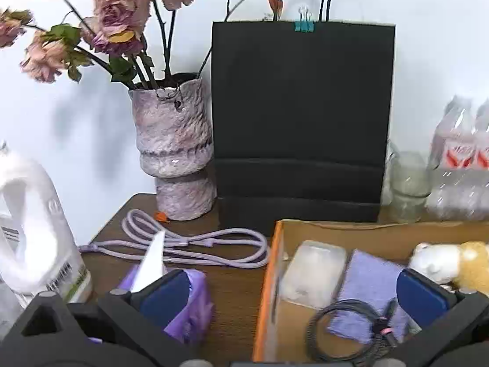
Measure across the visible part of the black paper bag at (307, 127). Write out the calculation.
True size: about 24.7 cm
Opposite edges: (213, 127), (389, 128)
Size in pixels = sqrt((389 - 213)^2 + (128 - 127)^2) = 176 px
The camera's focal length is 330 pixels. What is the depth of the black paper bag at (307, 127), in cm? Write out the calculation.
Depth = focal length * true size / size in pixels = 330 * 24.7 / 176 = 46.3 cm
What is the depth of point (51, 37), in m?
0.318
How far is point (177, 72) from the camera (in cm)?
50.0
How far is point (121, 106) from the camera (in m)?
0.591
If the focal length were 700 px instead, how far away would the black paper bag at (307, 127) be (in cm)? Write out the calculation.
Depth = focal length * true size / size in pixels = 700 * 24.7 / 176 = 98.2 cm
